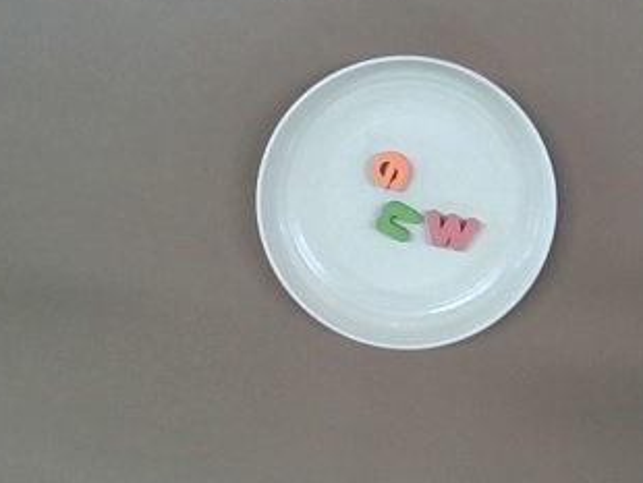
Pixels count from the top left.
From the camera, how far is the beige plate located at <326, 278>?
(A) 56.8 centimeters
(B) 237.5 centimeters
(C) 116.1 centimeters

(A)

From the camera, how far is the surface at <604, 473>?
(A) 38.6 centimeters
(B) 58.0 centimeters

(B)

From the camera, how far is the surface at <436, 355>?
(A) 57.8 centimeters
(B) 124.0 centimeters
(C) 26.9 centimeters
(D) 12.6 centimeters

(A)

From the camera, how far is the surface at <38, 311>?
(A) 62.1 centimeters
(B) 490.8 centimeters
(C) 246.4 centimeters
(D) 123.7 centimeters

(A)

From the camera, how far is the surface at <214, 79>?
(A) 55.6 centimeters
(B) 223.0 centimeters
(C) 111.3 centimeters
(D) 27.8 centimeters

(A)

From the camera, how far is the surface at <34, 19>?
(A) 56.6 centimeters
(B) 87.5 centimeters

(A)

